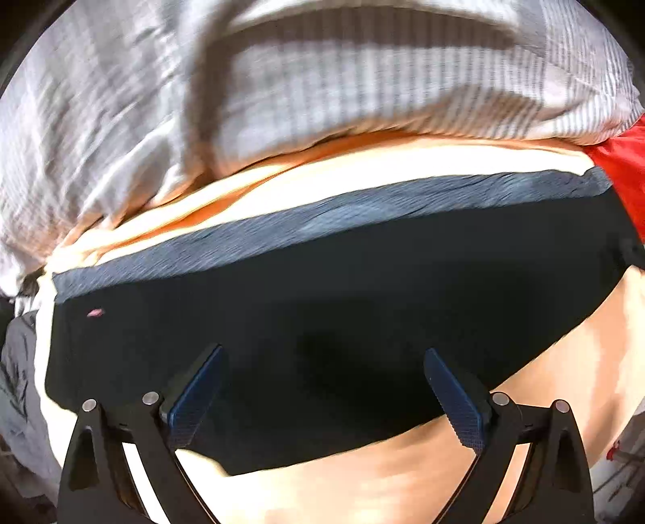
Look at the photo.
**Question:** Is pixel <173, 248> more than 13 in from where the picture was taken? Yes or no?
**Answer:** no

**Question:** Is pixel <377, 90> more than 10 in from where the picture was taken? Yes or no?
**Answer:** no

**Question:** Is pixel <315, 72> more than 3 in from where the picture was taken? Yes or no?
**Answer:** yes

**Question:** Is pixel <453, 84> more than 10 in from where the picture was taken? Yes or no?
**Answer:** no

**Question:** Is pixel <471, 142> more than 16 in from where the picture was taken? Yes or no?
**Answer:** no

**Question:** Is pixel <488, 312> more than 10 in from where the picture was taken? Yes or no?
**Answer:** no

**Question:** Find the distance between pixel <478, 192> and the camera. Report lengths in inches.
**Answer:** 7.3 in

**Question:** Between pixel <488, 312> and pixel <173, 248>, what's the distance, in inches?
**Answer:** 11.1 in

